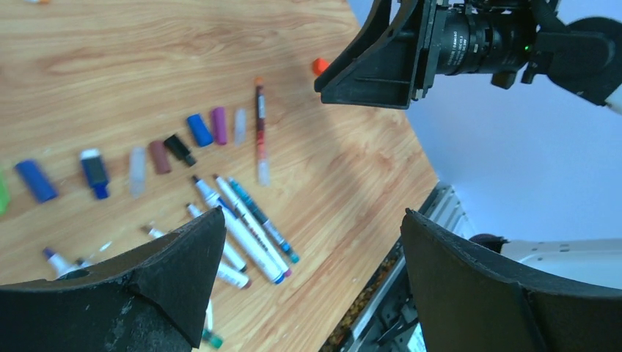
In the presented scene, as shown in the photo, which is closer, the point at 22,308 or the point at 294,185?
the point at 22,308

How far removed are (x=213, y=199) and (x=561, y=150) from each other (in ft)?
2.06

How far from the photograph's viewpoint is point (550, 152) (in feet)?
1.96

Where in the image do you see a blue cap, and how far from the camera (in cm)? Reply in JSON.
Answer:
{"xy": [199, 130], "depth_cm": 31.6}

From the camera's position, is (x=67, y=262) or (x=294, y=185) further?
(x=294, y=185)

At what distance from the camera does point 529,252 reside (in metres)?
0.38

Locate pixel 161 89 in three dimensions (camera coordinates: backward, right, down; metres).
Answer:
(-0.313, -0.154, -0.088)

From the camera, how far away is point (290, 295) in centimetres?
34.5

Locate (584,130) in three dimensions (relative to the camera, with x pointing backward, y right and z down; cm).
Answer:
(-55.5, 47.4, -8.5)

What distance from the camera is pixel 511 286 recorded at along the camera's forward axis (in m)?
0.07

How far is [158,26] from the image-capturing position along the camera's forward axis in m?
0.33

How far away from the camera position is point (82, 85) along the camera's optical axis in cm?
26.5

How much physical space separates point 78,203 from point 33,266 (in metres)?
0.05

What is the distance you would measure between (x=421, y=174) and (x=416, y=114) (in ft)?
0.49

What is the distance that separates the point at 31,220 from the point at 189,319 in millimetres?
193

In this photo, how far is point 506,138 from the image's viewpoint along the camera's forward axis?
62.8cm

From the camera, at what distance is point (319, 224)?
1.336 feet
